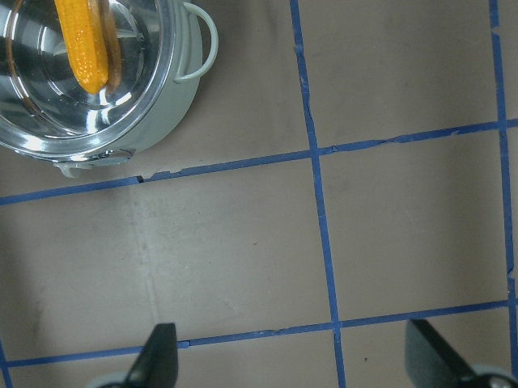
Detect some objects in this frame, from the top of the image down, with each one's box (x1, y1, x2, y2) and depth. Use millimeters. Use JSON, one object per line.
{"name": "yellow corn cob", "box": [54, 0, 109, 94], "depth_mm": 385}
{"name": "silver metal pot", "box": [0, 0, 219, 177], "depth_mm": 345}

